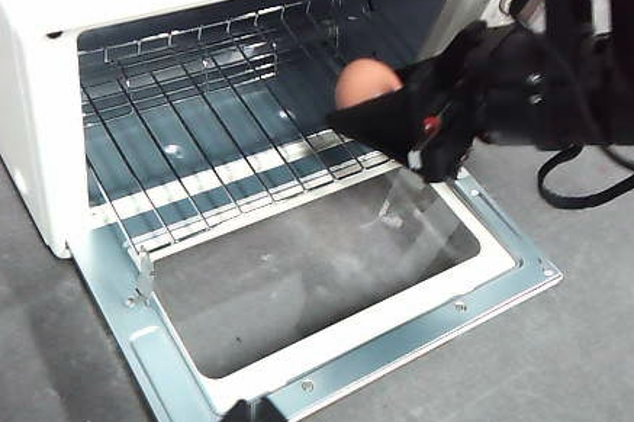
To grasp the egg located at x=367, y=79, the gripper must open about 4 cm.
